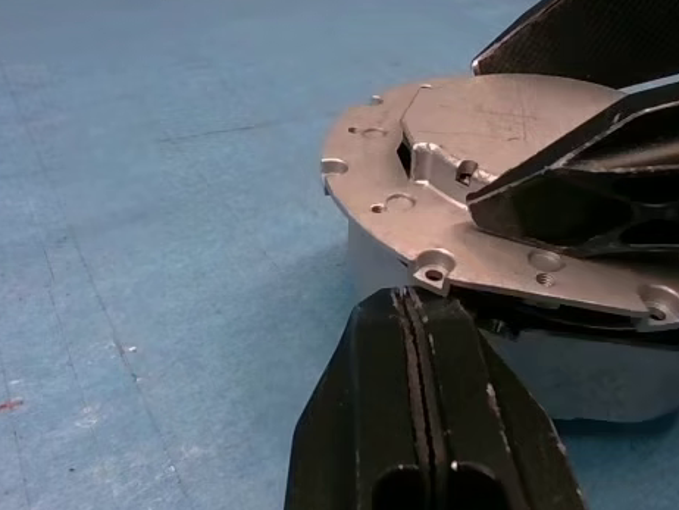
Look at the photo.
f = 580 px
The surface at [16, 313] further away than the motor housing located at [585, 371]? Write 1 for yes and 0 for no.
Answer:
1
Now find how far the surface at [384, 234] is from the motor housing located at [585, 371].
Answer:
Around 4.4 cm, point to point.
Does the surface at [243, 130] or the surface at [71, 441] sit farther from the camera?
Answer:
The farther one is the surface at [243, 130].
